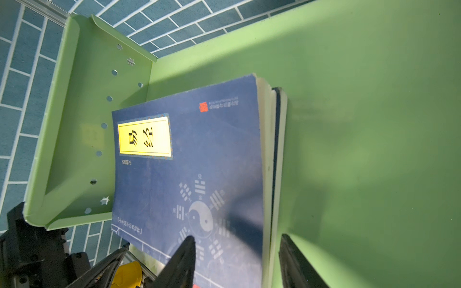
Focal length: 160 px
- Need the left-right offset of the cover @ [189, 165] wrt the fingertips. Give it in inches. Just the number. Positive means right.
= -1.2
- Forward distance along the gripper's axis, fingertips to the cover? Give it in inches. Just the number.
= 1.5
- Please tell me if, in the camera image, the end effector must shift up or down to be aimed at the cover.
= up
